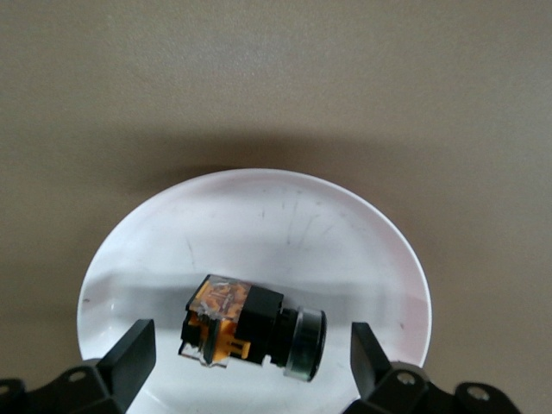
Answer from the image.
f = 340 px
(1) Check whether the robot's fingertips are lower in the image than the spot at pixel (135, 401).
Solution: no
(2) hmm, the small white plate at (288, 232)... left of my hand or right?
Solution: right
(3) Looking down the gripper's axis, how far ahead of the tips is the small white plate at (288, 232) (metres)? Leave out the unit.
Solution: 0.018
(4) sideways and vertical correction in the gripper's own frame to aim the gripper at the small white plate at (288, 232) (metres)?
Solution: right 0.016, up 0.045
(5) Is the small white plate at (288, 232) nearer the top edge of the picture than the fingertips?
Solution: yes
